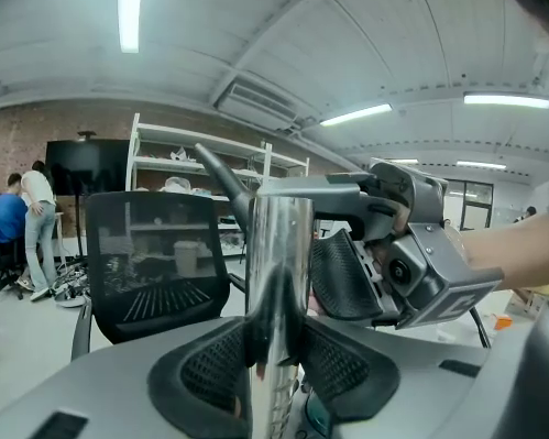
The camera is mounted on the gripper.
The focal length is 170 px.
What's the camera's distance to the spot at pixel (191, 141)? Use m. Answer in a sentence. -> The z-distance from the camera to the spot at pixel (191, 141) is 2.380 meters.
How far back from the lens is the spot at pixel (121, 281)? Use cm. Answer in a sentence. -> The z-distance from the camera to the spot at pixel (121, 281) is 40.1 centimeters.
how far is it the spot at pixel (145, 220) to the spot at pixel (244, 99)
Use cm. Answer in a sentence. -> Measured in 3D, the distance from the spot at pixel (145, 220) to the spot at pixel (244, 99) is 277.4 centimeters.
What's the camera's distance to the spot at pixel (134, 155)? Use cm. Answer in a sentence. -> The distance from the camera to the spot at pixel (134, 155) is 196.4 centimeters.
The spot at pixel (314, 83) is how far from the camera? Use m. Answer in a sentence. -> Looking through the camera, the spot at pixel (314, 83) is about 2.313 meters away.
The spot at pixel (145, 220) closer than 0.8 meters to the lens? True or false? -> True.
